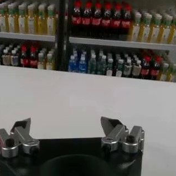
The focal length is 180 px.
### What's the range from the camera to the surface at 52,38?
A: 3.03 meters B: 1.36 meters C: 4.52 meters D: 2.03 meters
B: 1.36 meters

### For the surface at 96,58 and the surface at 79,88, whose distance to the camera is larger?
A: the surface at 79,88 B: the surface at 96,58
B: the surface at 96,58

### What distance separates the surface at 20,75 from the camera?
A: 0.59 meters B: 1.17 meters
A: 0.59 meters

### How far off is the surface at 171,65 from whoever took this picture?
A: 1.50 meters B: 0.16 meters C: 0.33 meters D: 0.71 meters
A: 1.50 meters

### Work out how far the surface at 112,36 is from the camera's viewpoint.
A: 1.41 meters B: 2.16 meters
A: 1.41 meters

### Tell me how far into the scene the surface at 81,35 sits, measured from the camera.
A: 6.04 meters B: 12.60 meters C: 1.39 meters D: 2.90 meters
C: 1.39 meters

### From the surface at 112,36, how far is the surface at 171,65?
A: 0.24 meters B: 0.52 meters C: 0.35 meters
B: 0.52 meters

